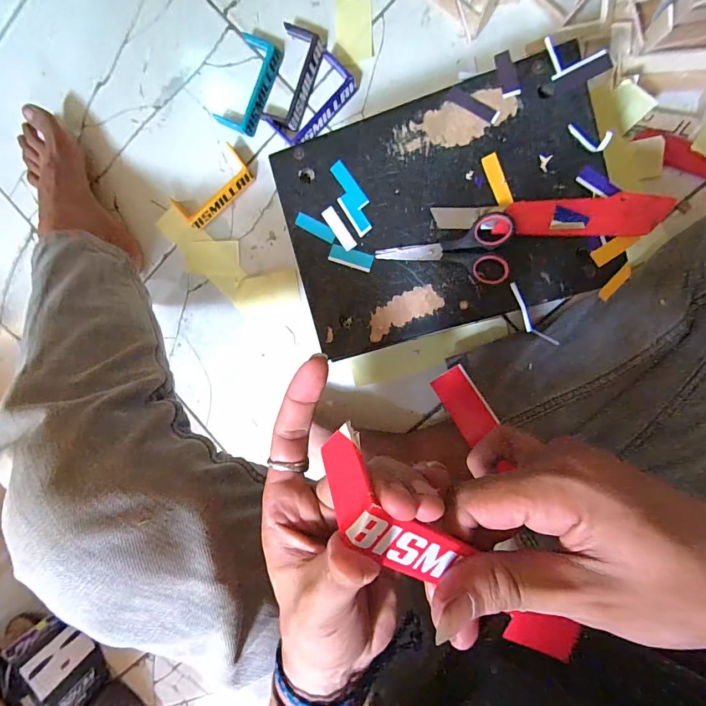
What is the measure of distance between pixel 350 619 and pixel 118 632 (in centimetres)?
13.5

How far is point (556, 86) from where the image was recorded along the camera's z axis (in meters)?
0.331

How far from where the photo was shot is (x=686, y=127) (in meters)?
0.418

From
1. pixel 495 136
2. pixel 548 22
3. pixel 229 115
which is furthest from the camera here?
pixel 229 115

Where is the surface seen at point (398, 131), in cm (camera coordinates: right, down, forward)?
(4.0, -19.6, 35.4)

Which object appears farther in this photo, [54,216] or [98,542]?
[54,216]

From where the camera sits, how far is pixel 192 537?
0.687ft

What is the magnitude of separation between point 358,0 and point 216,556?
0.592 metres

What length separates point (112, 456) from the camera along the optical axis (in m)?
0.212

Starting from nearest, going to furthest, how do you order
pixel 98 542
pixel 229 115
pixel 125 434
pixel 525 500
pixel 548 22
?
pixel 525 500 < pixel 98 542 < pixel 125 434 < pixel 548 22 < pixel 229 115

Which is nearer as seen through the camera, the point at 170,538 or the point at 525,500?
the point at 525,500

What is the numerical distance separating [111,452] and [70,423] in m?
0.035

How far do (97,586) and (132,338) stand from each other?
0.208 meters

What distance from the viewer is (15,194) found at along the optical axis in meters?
0.582

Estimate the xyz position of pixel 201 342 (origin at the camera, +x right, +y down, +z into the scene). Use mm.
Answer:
(-210, -14, 542)

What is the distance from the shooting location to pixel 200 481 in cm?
22.5

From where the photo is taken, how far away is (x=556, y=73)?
1.079 feet

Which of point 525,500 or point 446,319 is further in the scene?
point 446,319

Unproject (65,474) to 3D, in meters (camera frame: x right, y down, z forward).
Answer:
(-0.148, 0.063, 0.200)

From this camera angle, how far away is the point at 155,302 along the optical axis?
21.44 inches

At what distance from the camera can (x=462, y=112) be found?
0.344 m

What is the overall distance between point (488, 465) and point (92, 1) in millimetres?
747

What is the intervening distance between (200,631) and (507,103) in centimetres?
44.2
